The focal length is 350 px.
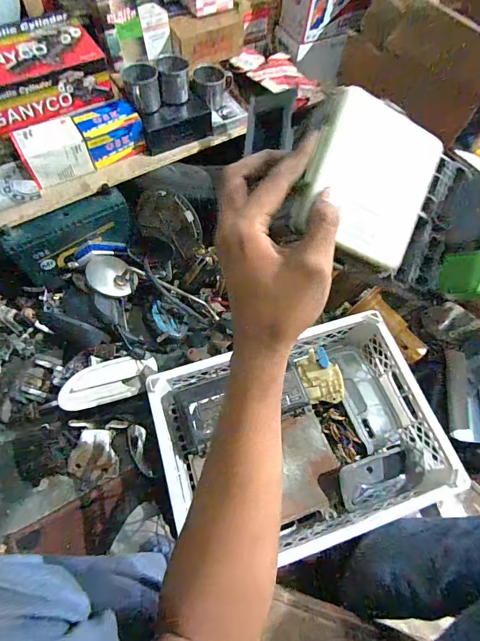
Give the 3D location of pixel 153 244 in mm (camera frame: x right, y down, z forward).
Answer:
(-181, -158, 739)

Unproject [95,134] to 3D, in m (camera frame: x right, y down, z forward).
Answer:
(-0.264, -0.340, 0.646)

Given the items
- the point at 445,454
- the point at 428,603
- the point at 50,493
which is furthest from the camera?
the point at 50,493

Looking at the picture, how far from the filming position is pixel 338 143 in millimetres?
241

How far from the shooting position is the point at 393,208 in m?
0.26

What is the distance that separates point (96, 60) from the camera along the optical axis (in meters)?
0.62

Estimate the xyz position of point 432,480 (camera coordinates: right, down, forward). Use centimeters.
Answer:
(32.0, 26.7, 59.0)

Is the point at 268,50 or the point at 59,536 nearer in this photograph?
the point at 59,536

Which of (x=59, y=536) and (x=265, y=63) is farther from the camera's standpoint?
(x=265, y=63)

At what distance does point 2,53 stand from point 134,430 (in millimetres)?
695

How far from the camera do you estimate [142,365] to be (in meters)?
0.72

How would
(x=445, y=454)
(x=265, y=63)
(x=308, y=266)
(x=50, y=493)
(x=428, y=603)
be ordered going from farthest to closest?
1. (x=265, y=63)
2. (x=50, y=493)
3. (x=445, y=454)
4. (x=428, y=603)
5. (x=308, y=266)

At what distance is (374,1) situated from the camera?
28.29 inches

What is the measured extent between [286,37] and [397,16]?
0.790 feet

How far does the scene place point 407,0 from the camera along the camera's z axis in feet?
2.10

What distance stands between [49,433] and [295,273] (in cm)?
62.5

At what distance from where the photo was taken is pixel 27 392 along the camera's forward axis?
0.66 meters

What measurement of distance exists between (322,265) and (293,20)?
811 mm

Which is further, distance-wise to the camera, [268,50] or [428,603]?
[268,50]

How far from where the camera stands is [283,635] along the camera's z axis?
0.45m

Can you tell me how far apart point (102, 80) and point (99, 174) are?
16.1 centimetres

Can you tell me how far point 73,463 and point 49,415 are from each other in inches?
3.97

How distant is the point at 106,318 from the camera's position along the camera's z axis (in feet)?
2.30
